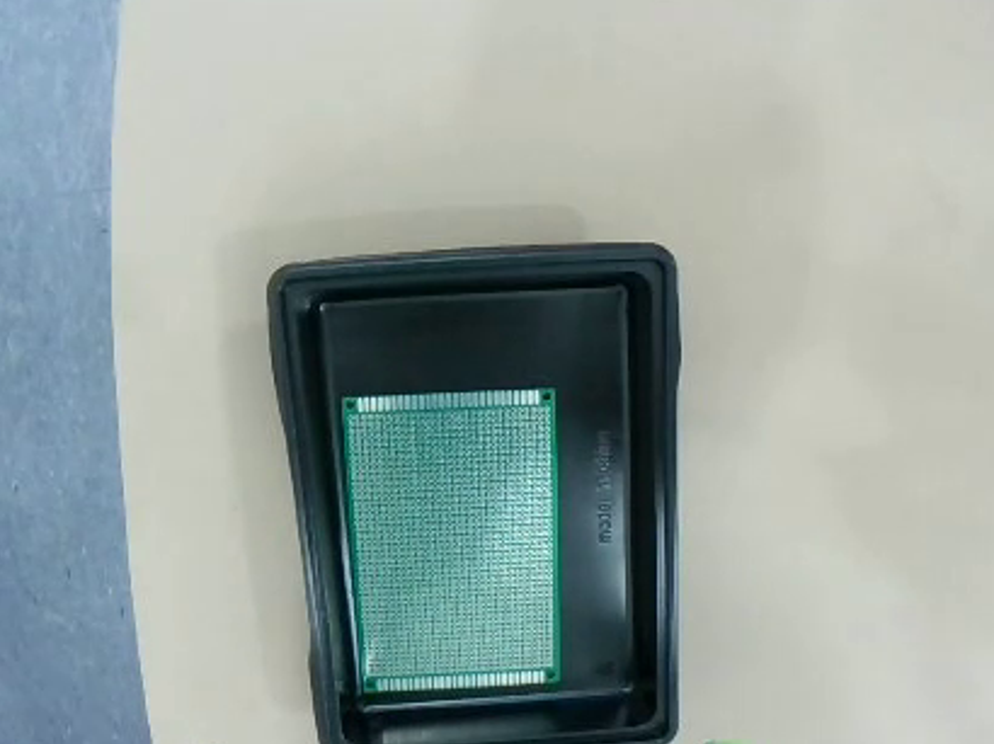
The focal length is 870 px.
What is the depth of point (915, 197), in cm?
31.1
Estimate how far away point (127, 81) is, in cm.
28.9
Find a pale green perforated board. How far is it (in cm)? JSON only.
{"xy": [452, 473], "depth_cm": 32.5}
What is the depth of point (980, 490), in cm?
34.0
